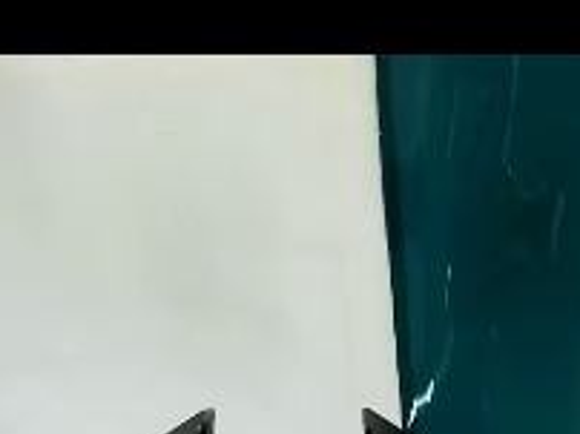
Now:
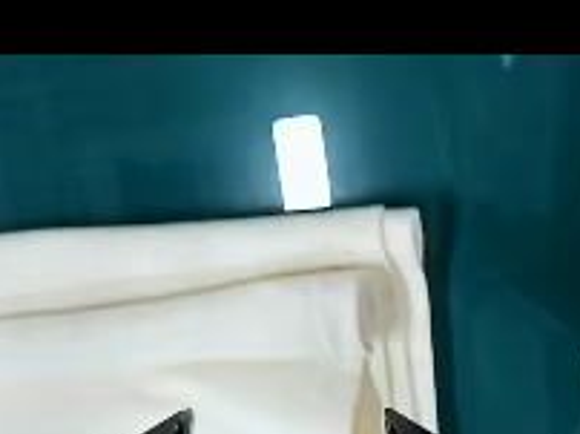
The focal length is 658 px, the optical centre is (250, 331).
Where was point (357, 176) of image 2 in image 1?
out of view
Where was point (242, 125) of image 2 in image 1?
out of view
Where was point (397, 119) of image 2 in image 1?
out of view
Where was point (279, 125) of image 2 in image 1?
out of view
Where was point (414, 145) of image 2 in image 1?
out of view
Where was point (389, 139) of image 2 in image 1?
out of view
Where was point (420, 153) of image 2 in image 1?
out of view
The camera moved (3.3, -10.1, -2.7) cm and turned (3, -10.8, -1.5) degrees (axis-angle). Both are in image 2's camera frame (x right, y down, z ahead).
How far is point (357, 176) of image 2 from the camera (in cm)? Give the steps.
Match in image 1: out of view, so can't triangulate
Depth by eye ~ 23.8 cm
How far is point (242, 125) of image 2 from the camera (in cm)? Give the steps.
Match in image 1: out of view, so can't triangulate
Depth by eye ~ 24.8 cm
